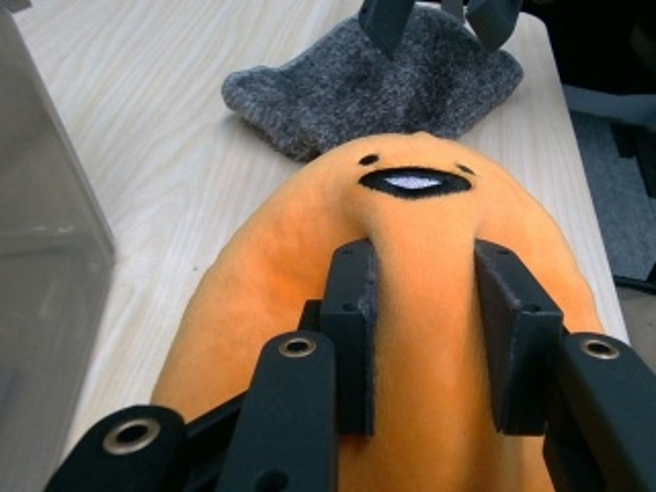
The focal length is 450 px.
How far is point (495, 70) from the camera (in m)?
0.291
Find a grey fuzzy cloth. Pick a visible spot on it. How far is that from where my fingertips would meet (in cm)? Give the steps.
Where the fingertips would meet: pixel (419, 275), depth ~ 11.4 cm
Grey fuzzy cloth: pixel (343, 95), depth ~ 26.8 cm
Forward = object depth - fingertip depth = 26.8 - 11.4 = 15.4 cm
Right of the fingertips ~ -3.2 cm
Down from the fingertips ~ -9.8 cm
Total distance = sqrt(forward**2 + right**2 + down**2) = sqrt(15.4**2 + (-3.2)**2 + (-9.8)**2) = 18.5 cm
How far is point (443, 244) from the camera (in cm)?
8.6
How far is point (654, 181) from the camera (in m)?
1.259
